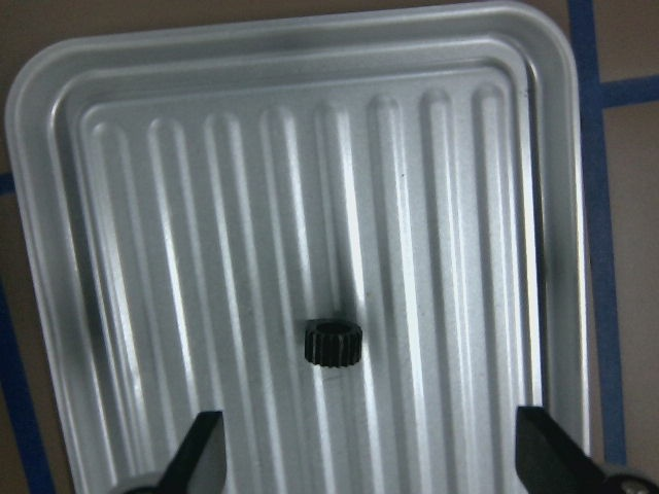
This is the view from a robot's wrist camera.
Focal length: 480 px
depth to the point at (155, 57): 17 centimetres
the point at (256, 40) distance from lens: 17 centimetres
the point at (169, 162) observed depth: 18 centimetres
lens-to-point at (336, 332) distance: 18 centimetres
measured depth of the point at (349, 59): 18 centimetres
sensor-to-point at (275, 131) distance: 18 centimetres
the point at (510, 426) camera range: 20 centimetres
